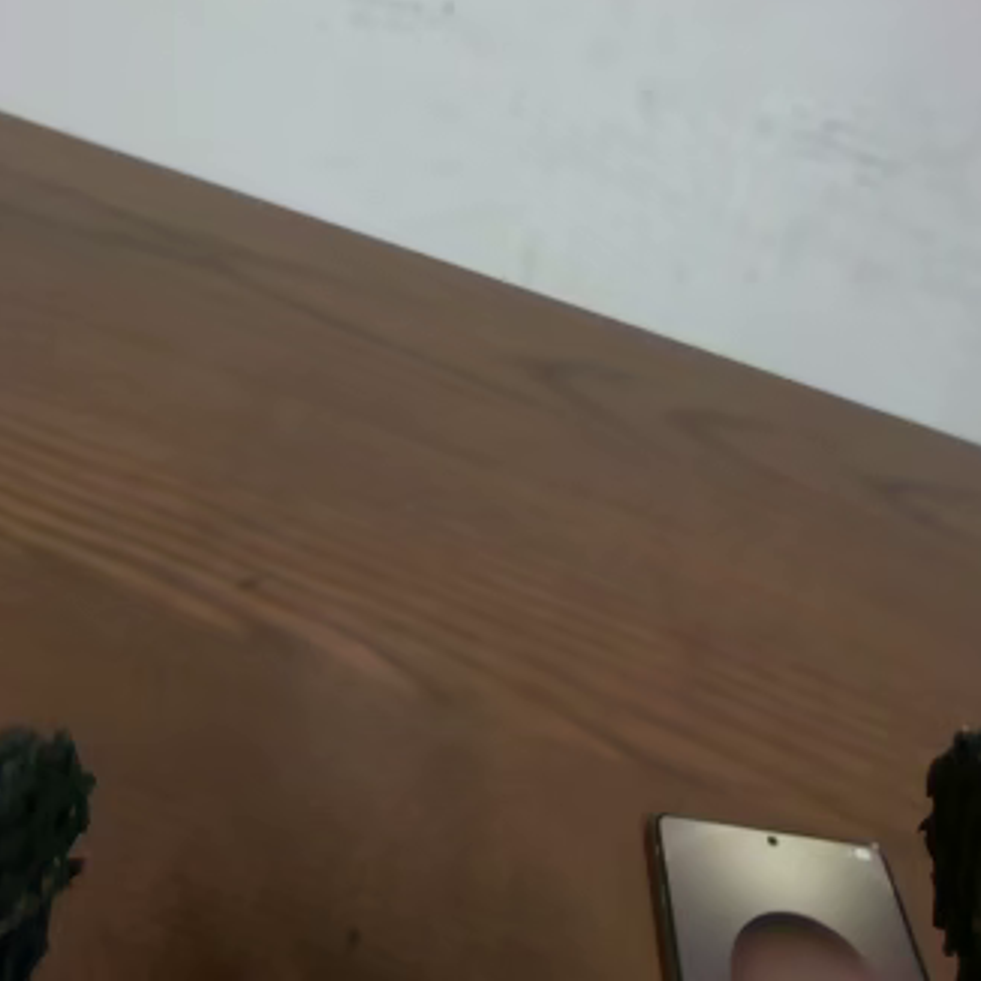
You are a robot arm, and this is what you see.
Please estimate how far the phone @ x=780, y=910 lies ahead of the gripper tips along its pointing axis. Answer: 0.119 m.
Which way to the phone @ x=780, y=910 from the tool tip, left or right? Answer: Right.
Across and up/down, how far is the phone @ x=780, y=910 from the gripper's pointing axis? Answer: Right by 0.077 m, down by 0.169 m.
